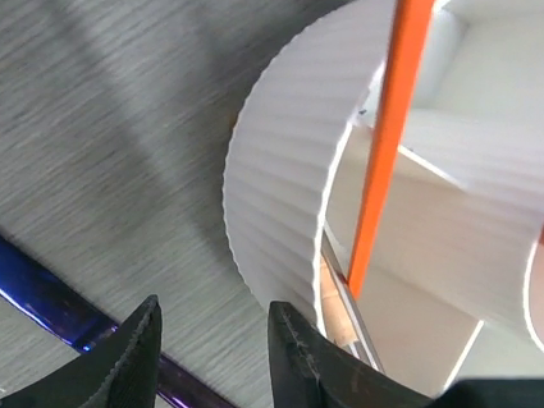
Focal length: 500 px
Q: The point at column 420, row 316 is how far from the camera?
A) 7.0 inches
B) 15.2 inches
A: A
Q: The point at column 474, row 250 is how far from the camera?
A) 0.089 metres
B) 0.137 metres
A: B
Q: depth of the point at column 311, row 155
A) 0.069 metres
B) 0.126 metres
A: B
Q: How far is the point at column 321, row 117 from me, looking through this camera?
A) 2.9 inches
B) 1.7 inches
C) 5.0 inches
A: C
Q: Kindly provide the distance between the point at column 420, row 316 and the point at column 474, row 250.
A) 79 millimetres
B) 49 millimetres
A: B
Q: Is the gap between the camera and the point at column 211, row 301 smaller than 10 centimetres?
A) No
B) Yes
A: A
